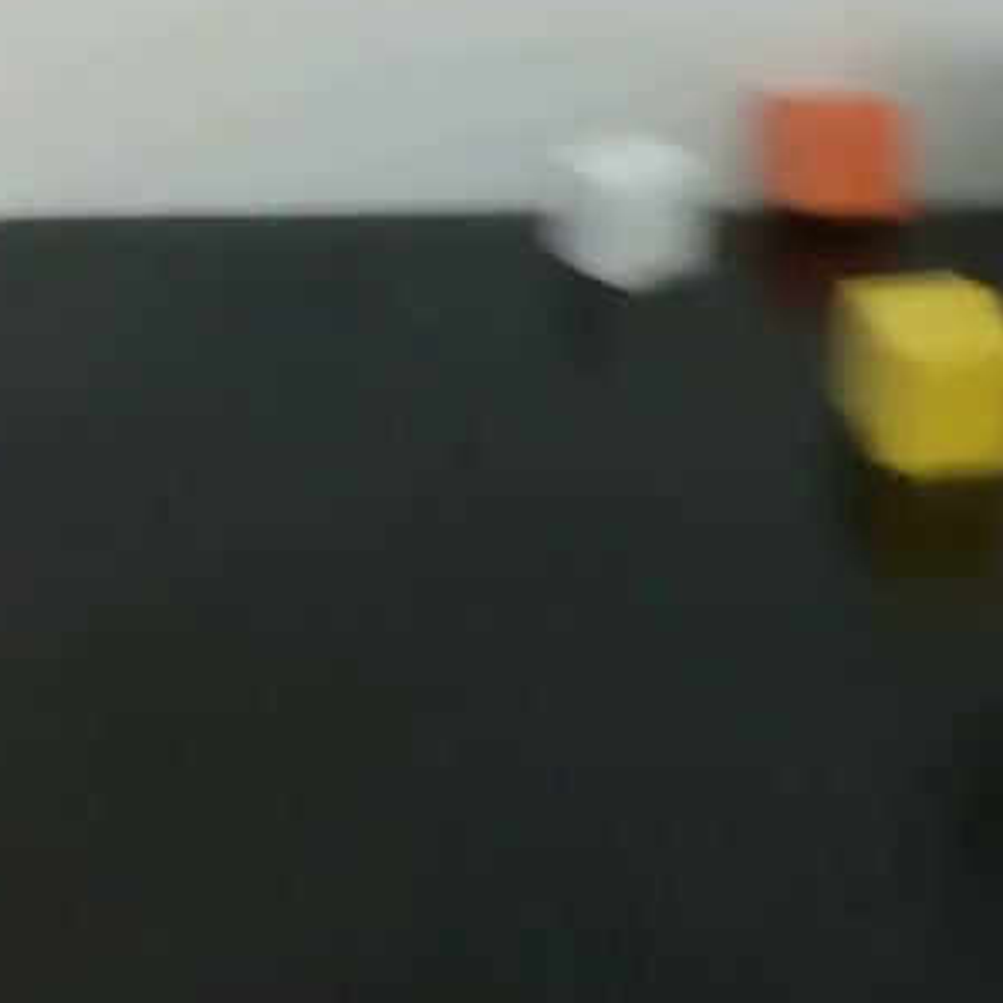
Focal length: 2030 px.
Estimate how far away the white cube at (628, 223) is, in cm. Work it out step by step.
Actual size ≈ 4.8 cm
Edge pixels: (628, 136), (628, 288)
Apparent size = 288 - 136 = 152 px
Distance = focal length × actual size / apparent size = 2030 × 4.8 / 152 = 64.1 cm
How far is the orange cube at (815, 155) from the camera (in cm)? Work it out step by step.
Actual size ≈ 4.8 cm
Edge pixels: (758, 155), (903, 155)
Apparent size = 903 - 758 = 145 px
Distance = focal length × actual size / apparent size = 2030 × 4.8 / 145 = 67.2 cm
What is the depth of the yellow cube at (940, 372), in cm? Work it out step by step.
Actual size ≈ 5.8 cm
Edge pixels: (940, 275), (940, 477)
Apparent size = 477 - 275 = 202 px
Distance = focal length × actual size / apparent size = 2030 × 5.8 / 202 = 58.3 cm
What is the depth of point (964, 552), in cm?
52.2
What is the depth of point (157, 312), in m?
0.61
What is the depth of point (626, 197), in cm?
61.9
